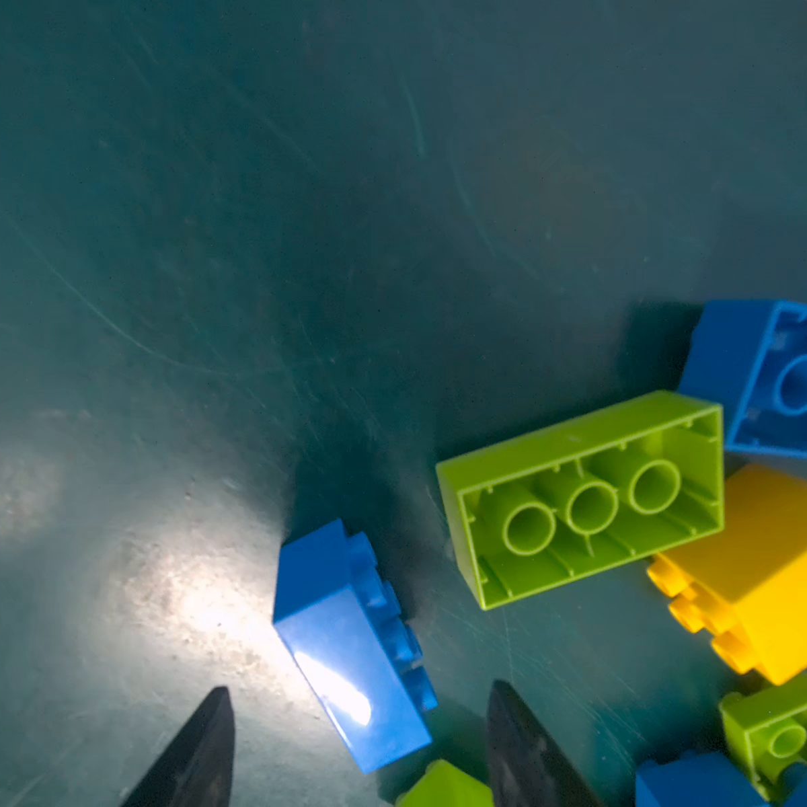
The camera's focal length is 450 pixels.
If the robot grabbed the upturned green brick at (x=588, y=496) when it meant to grab the yellow brick at (x=798, y=572), did it err to the right or left? Answer: Left.
A vertical partition drawn in the image halfway between the upturned green brick at (x=588, y=496) and the yellow brick at (x=798, y=572) splits the picture in two. Which part holds the upturned green brick at (x=588, y=496): left or right? Answer: Left.
